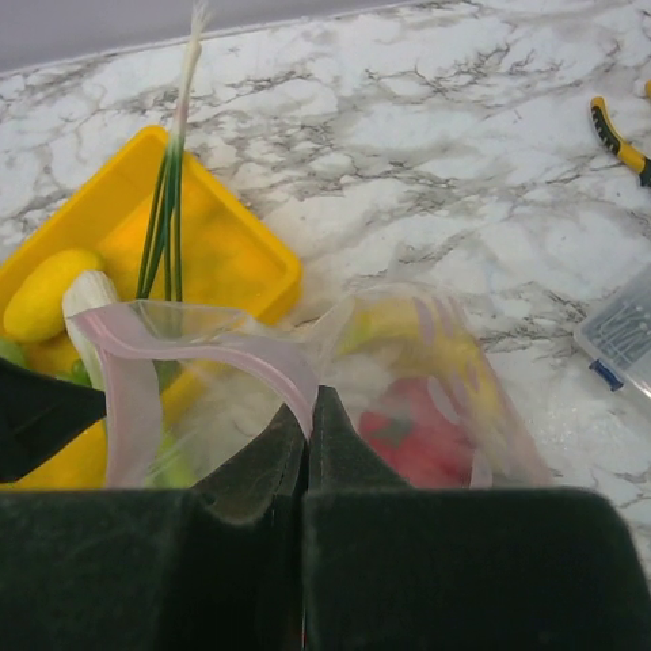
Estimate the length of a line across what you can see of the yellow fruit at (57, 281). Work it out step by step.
Actual span ≈ 11.0 cm
Endpoints: (19, 342), (79, 248)
Span in the image = √((79 − 19)² + (342 − 248)²) = 112 px
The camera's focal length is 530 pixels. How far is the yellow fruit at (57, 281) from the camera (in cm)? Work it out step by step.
Distance = focal length × actual span / span in the image = 530 × 11.0 / 112 = 52.1 cm
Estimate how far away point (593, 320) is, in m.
0.418
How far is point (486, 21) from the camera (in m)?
0.556
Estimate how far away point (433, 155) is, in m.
0.528
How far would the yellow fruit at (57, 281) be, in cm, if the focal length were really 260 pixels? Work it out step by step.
Distance = focal length × actual span / span in the image = 260 × 11.0 / 112 = 25.5 cm
